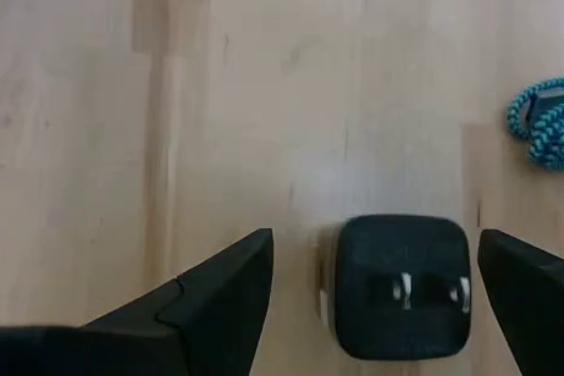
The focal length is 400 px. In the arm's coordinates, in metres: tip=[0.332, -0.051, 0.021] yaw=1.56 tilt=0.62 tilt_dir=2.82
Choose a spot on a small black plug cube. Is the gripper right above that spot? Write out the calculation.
Small black plug cube: at (397, 286)
Where the gripper would land: (379, 245)
Gap right in the picture ≈ -0.004 m
Gap up in the picture ≈ -0.010 m
Picture right, in the arm's axes = (cos(yaw), sin(yaw)) = (cos(1.56), sin(1.56)) = (0.011, 1.000)
Picture up, in the arm's axes = (-sin(yaw), cos(yaw)) = (-1.000, 0.011)
Move = gap right × picture right + gap up × picture up = -0.004 × (0.011, 1.000) + (-0.010) × (-1.000, 0.011) = (0.010, -0.004) m
Goal = tip + move = (0.332, -0.051) + (0.010, -0.004) = (0.342, -0.055) m
Distance to move = √(0.010² + (-0.004)²) = 0.011 m
Lined up (within 0.02 m)? 0.011 < 0.02, so yes
